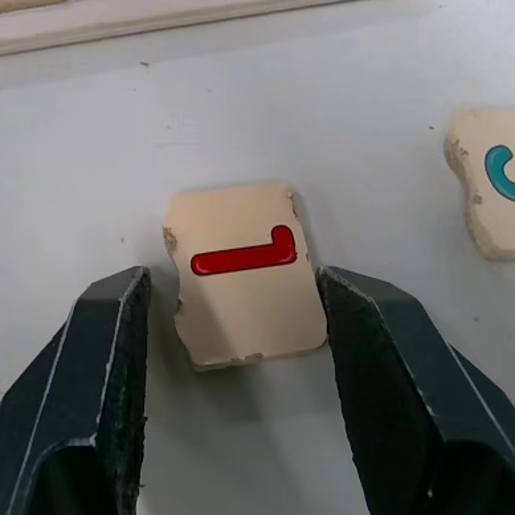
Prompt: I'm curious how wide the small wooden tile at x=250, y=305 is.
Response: Probably around 26mm.

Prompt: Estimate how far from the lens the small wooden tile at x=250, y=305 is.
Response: Close to 99mm.

